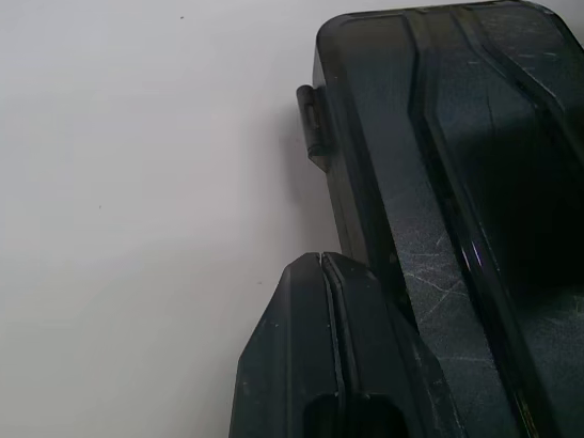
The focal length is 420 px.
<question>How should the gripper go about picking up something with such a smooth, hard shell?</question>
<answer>Grip it firmly by an edge and lift slowly, since the smooth shell could slip.</answer>
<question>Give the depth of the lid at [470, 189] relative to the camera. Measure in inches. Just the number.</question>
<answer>3.8</answer>
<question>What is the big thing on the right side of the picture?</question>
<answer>A black hard plastic case</answer>
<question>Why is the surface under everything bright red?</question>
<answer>It isn't red; the surface is plain white or pale grey.</answer>
